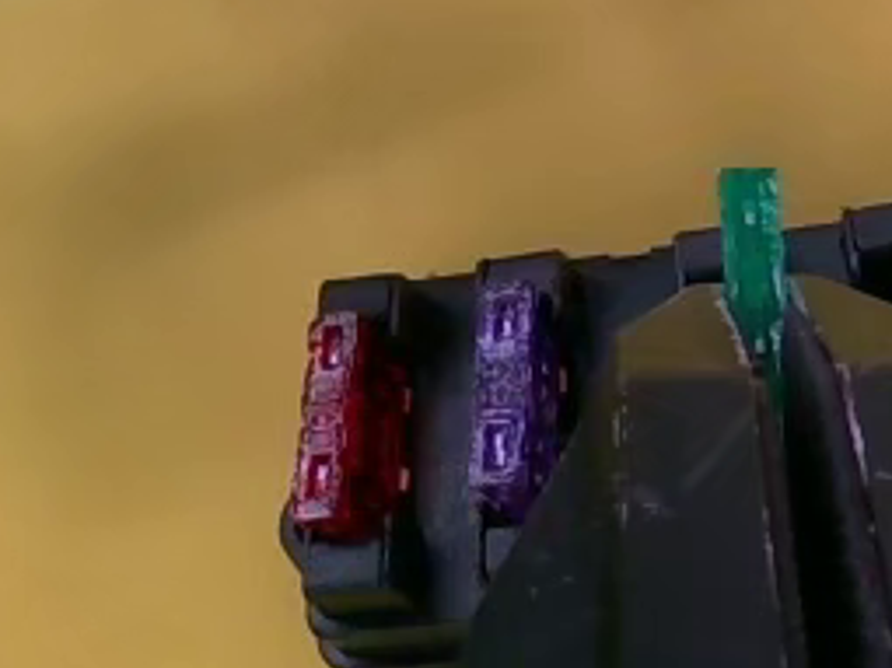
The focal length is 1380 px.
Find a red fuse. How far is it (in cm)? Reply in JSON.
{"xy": [351, 470], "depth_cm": 12.1}
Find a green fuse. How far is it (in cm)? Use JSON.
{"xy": [750, 187], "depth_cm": 10.7}
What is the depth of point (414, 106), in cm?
17.1
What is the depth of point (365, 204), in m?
0.166
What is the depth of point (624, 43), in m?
0.168
